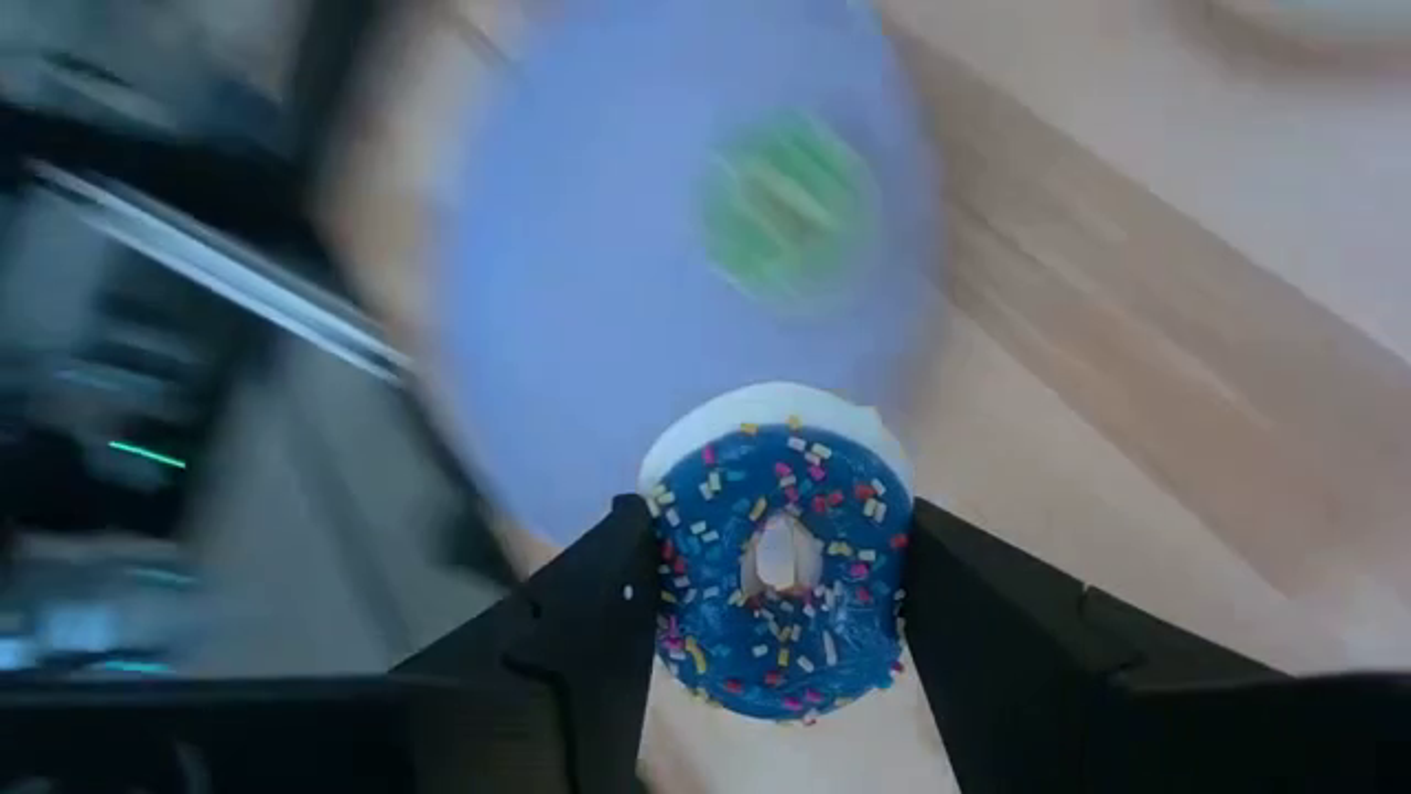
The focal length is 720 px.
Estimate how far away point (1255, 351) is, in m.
0.145
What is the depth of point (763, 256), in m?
0.205
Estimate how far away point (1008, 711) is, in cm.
7.2
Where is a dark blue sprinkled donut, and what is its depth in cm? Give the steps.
Position in the image: (781, 653)
Endpoints: (779, 426), (779, 720)
Size in the image = 720 - 426 = 294 px
Real size ≈ 4.1 cm
Depth = focal length * real size / size in the image = 720 * 4.1 / 294 = 10.0 cm
